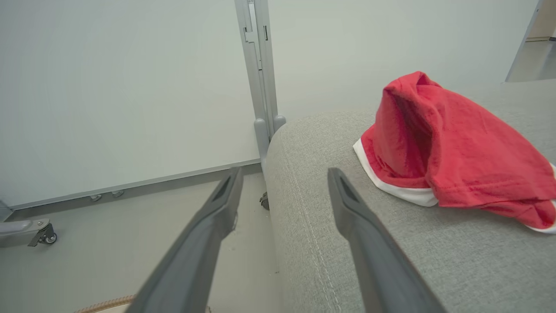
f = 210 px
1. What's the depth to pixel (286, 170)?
It's roughly 34.4 cm from the lens.
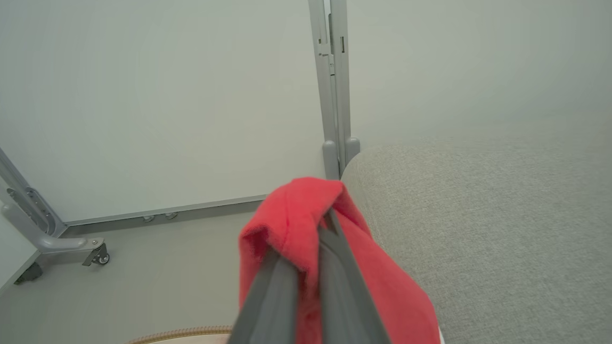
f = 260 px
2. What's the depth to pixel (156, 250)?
It's roughly 81.6 cm from the lens.
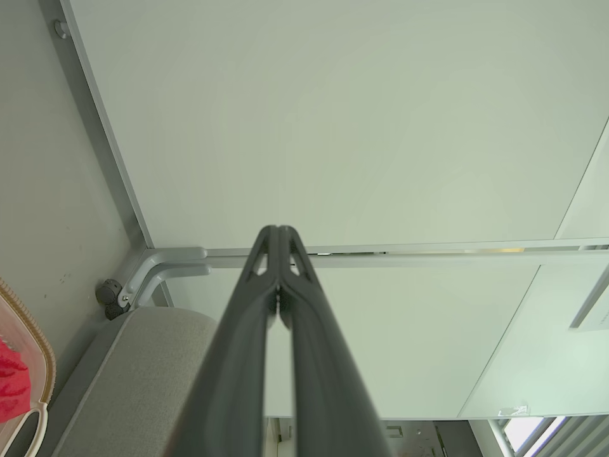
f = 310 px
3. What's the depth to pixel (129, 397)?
It's roughly 53.4 cm from the lens.
